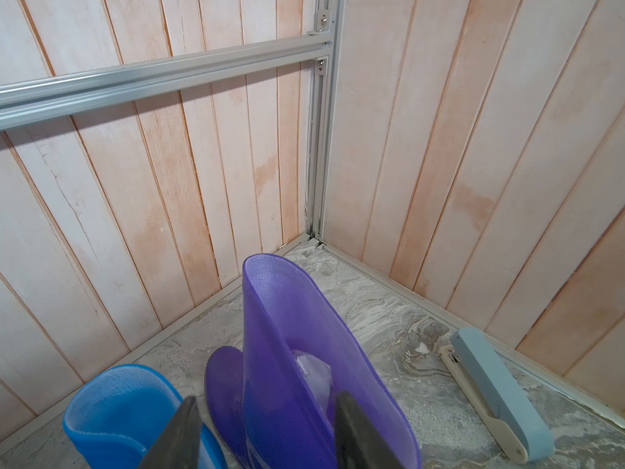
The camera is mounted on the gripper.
Q1. Estimate, in the real 3D scene, the distance from the spot at <532, 308> to the spot at <496, 236>. I need it in inches.
A1. 5.1 inches

Q2. How far away from the viewer does the spot at <35, 404> sit, in inches?
A2. 13.9 inches

Q3. In this photo, does the spot at <549, 280> lie less than 13 inches from the point the shot was taken from?
A3. no

Q4. Give the depth of the spot at <532, 308> relative to the camera. I need it in inches.
A4. 21.2 inches

Q5. Estimate depth: the spot at <496, 236>. I need it in inches.
A5. 20.6 inches

Q6. What's the depth of the spot at <594, 262> in this frame, in inches?
A6. 18.4 inches

